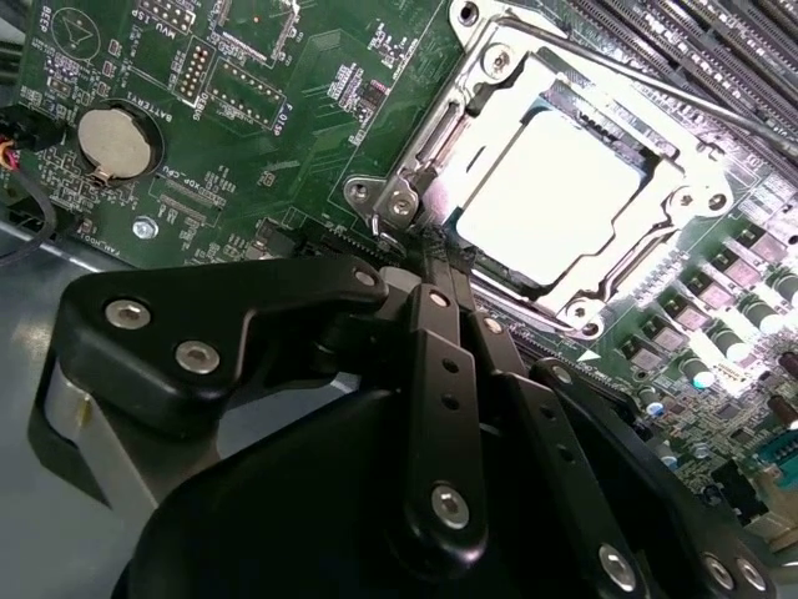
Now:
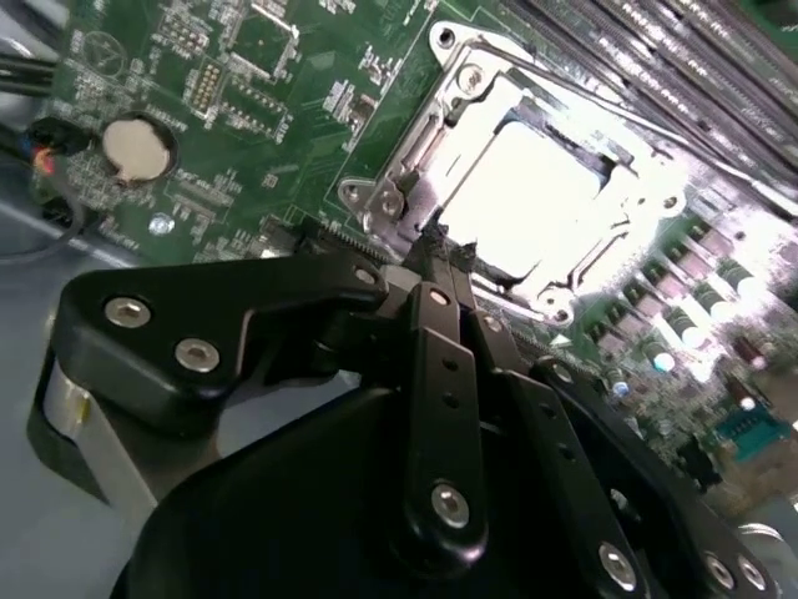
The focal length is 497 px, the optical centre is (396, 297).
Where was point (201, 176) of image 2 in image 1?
[189, 174]
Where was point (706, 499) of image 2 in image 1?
[749, 529]
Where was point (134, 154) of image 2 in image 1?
[112, 148]
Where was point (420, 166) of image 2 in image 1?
[438, 161]
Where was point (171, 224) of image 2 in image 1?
[156, 228]
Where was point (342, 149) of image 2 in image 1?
[348, 142]
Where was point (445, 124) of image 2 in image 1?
[467, 113]
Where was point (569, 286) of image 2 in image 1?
[600, 296]
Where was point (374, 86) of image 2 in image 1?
[386, 70]
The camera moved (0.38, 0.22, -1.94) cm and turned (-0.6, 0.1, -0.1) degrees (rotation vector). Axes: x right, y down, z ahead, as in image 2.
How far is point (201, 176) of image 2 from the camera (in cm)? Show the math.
Match in image 1: (189, 174)
Lens distortion: small
With the camera's turn undone = (189, 174) rotated by (0.6, -0.1, 0.1) degrees = (188, 168)
Parallax in x = 188 − 201 = -13 px
Pixels from centre = 188 − 396 = -208 px
Depth = (focal length × move right − pixels from centre × move ahead) ÷ parallax = (497 × 0.38 − (-208) × (-1.94)) ÷ (-13) = (188.86 − 403.52) ÷ (-13) = -214.66 ÷ (-13) = 16.5 cm
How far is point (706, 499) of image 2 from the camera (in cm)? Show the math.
Match in image 1: (749, 529)
Lens distortion: small
With the camera's turn undone = (749, 529) rotated by (0.6, -0.1, 0.1) degrees = (746, 523)
Parallax in x = 746 − 706 = 40 px
Pixels from centre = 746 − 396 = 350 px
Depth = (focal length × move right − pixels from centre × move ahead) ÷ parallax = (497 × 0.38 − 350 × (-1.94)) ÷ 40 = (188.86 − (-679)) ÷ 40 = 867.86 ÷ 40 = 21.7 cm
